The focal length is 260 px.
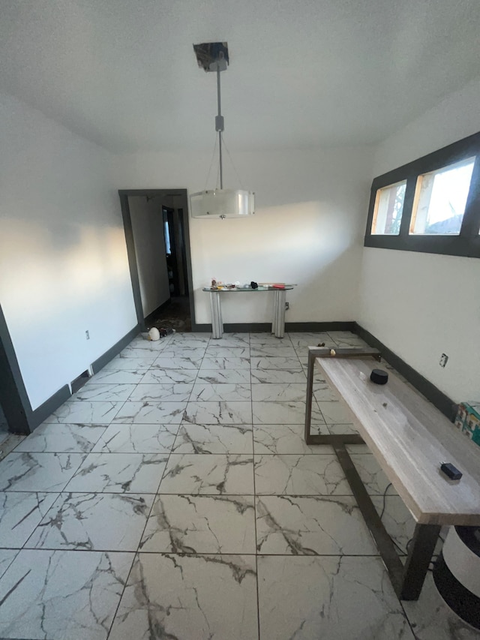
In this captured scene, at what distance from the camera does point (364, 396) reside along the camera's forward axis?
1430mm

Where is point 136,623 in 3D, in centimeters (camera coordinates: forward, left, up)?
(111, 44, -128)

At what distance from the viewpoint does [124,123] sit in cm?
261

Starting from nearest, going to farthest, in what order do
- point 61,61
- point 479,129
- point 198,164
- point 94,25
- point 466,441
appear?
1. point 466,441
2. point 94,25
3. point 61,61
4. point 479,129
5. point 198,164

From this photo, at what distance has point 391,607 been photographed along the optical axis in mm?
1146

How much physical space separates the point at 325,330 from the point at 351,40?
339 cm

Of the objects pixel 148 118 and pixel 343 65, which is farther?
pixel 148 118

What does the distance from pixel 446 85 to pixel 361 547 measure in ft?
10.5

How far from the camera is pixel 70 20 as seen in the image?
1.33 metres

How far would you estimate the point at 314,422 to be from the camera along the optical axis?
226 centimetres

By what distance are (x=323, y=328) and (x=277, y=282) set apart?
1.07 m

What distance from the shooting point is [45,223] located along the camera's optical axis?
7.76 ft

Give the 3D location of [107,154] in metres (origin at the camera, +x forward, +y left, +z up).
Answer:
(3.53, 1.78, 2.22)

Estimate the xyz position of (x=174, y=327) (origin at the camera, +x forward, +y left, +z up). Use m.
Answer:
(4.67, 1.17, -0.13)

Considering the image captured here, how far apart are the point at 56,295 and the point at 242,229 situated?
2488 millimetres

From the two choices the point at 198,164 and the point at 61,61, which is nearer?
the point at 61,61

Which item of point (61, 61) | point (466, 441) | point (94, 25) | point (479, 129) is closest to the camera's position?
point (466, 441)

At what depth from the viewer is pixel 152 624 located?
1.11 m

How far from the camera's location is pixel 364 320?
3938 mm

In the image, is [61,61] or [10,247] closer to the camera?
[61,61]

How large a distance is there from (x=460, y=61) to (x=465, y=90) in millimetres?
426

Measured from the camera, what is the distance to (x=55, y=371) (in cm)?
247

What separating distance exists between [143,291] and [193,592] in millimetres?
4034
